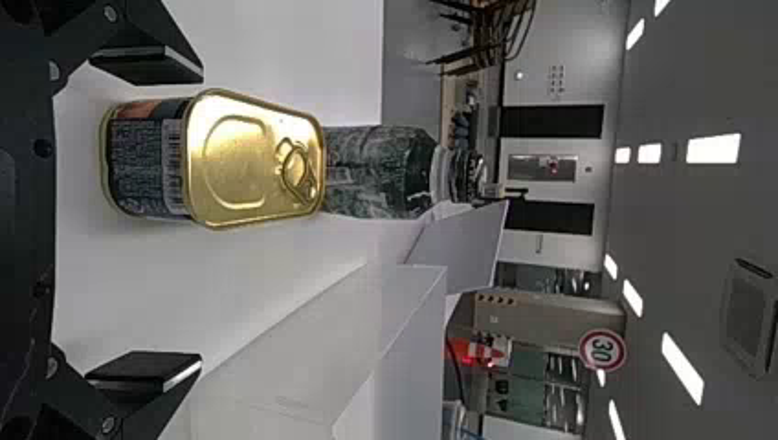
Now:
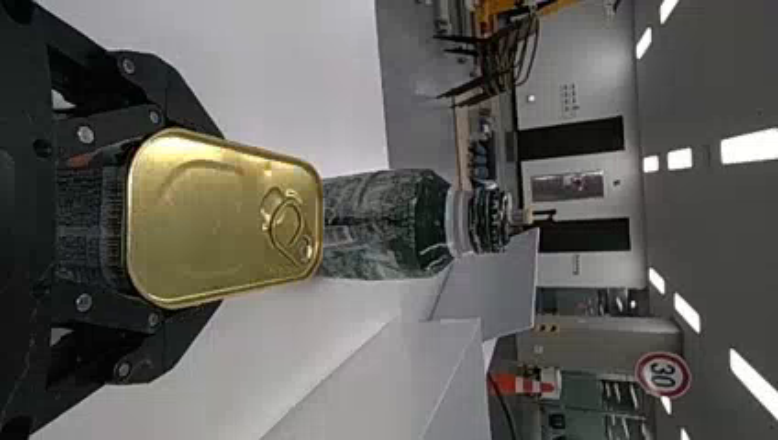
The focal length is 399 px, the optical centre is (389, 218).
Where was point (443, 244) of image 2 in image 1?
[426, 193]
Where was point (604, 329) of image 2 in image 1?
[557, 305]
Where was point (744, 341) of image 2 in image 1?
[676, 329]
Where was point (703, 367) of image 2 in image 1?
[638, 347]
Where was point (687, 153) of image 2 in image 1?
[657, 148]
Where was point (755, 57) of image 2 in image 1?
[733, 63]
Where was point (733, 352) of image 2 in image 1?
[665, 336]
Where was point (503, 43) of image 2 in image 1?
[498, 15]
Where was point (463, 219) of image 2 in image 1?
[445, 172]
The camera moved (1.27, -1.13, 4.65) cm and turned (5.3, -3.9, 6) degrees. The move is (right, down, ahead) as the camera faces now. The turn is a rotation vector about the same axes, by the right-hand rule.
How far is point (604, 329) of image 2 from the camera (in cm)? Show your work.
Match in image 1: (557, 305)
Lens distortion: small
Without the rotation = (557, 305) rotated by (-5.3, 3.9, -6) degrees = (605, 327)
Disparity in y = 327 - 329 = -2 px, too small to triangulate
Depth by eye ≈ 723.5 cm
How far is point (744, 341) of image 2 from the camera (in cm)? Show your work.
Match in image 1: (676, 329)
Lens distortion: small
Without the rotation = (676, 329) rotated by (-5.3, 3.9, -6) degrees = (742, 342)
Disparity in x = 742 - 744 = -2 px, too small to triangulate
Depth by eye ≈ 437.2 cm
